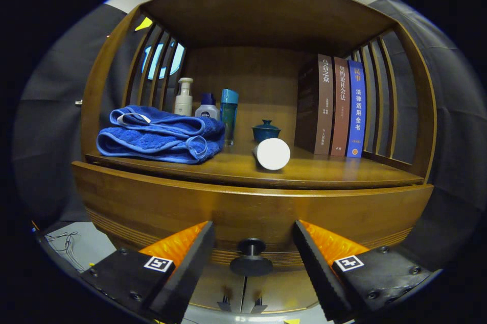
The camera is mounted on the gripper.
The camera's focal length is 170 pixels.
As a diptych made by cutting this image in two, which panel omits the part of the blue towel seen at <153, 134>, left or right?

right

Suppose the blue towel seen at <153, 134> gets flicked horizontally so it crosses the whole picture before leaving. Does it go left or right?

right

